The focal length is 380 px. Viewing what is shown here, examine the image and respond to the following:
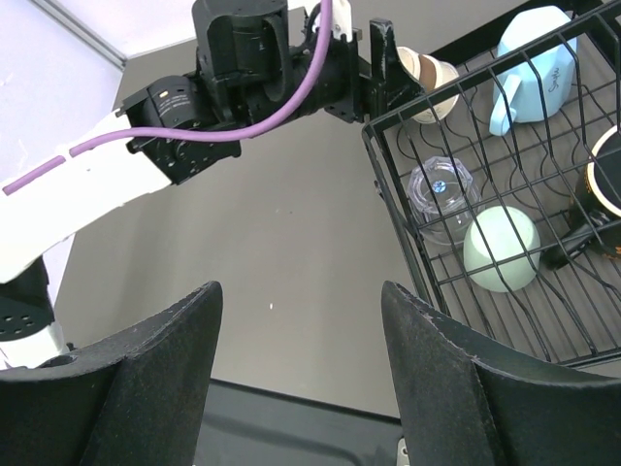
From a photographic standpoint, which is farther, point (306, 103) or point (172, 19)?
point (172, 19)

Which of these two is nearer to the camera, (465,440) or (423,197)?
(465,440)

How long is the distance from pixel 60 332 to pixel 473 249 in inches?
19.42

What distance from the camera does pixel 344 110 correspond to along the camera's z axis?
0.39 metres

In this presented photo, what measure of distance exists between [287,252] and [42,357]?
0.34 m

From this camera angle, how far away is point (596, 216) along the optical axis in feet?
1.07

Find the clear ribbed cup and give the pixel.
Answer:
[441, 194]

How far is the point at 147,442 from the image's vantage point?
79 mm

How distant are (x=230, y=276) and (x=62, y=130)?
0.61 meters

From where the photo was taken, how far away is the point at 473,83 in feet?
0.94

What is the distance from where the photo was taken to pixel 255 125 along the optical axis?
317 millimetres

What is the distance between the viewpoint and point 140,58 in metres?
0.96

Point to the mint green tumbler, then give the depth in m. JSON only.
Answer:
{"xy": [500, 248], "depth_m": 0.349}

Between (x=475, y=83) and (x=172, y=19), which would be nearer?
(x=475, y=83)

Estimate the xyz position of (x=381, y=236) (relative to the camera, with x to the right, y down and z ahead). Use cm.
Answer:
(10.0, 0.0, 53.3)

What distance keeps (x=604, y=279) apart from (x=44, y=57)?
43.79 inches

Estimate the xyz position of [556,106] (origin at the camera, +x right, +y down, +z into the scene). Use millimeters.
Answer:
(291, -154, 445)

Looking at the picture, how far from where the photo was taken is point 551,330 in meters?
0.40

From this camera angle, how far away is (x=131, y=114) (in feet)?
1.06
